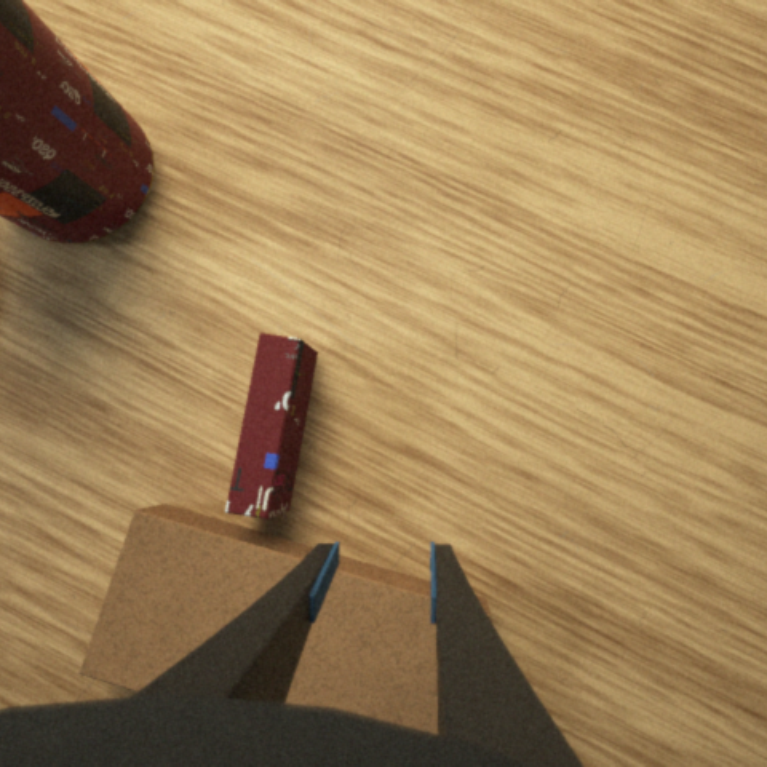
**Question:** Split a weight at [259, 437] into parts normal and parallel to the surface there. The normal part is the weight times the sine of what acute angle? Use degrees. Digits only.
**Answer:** 90

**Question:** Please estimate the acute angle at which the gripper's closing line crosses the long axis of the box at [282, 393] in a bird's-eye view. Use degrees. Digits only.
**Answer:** 82

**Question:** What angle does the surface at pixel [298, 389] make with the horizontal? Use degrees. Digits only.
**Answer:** 89

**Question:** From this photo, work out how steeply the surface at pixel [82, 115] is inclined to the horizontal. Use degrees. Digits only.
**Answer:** 90

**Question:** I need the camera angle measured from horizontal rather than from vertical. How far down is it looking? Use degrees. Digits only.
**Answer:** 80

